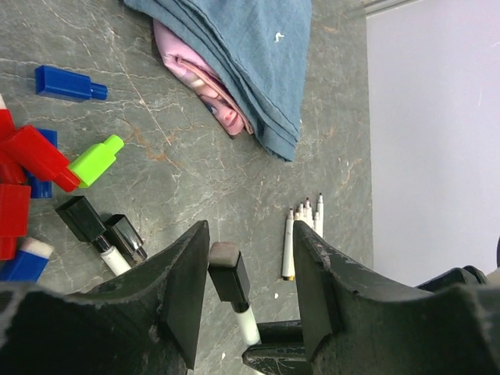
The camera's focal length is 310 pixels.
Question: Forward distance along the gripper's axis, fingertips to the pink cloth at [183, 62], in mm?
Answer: I'd say 128 millimeters.

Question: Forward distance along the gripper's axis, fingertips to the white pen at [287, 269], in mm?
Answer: I'd say 74 millimeters.

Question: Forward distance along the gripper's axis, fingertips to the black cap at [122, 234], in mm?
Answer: I'd say 11 millimeters.

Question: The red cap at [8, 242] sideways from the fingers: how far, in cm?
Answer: 10.7 centimeters left, approximately.

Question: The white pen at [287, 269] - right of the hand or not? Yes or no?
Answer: yes

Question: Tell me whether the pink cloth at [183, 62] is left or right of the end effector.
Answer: The pink cloth at [183, 62]? left.

